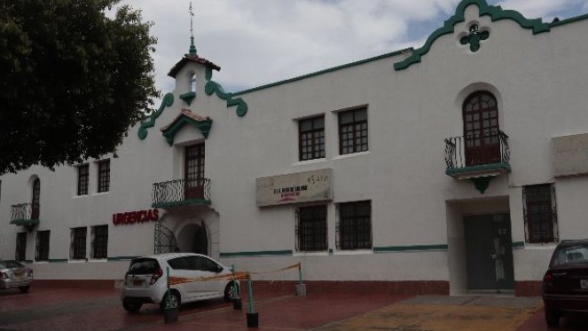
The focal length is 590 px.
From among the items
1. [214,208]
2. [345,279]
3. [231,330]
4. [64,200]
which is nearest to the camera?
[231,330]

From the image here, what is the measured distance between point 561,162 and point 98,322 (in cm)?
1219

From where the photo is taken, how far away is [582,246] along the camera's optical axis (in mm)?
10651

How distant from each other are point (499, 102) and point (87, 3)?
1087 cm

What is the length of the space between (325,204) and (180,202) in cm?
568

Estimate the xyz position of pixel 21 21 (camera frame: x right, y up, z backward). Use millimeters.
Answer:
(-5151, 2717, -11207)

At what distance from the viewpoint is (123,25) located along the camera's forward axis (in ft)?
42.7

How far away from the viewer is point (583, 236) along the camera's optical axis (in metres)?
14.6

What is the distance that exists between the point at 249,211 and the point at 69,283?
1057cm

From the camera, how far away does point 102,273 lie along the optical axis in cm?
2481

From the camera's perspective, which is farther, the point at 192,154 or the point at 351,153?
the point at 192,154

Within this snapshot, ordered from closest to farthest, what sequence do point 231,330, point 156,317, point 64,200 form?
point 231,330 < point 156,317 < point 64,200

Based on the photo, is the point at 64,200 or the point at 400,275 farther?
the point at 64,200

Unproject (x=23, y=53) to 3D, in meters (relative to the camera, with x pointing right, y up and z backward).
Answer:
(-4.84, 2.00, -10.60)

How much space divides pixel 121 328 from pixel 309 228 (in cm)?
780

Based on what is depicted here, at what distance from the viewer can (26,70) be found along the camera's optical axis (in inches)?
432

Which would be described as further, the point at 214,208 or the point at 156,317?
the point at 214,208

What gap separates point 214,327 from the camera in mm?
12553

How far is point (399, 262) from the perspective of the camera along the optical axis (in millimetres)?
17253

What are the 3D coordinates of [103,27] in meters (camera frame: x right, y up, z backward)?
(-3.99, 2.90, -12.41)

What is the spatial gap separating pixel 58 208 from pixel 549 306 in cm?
2287

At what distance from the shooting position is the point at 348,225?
18678 millimetres

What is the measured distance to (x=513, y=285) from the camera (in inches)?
653
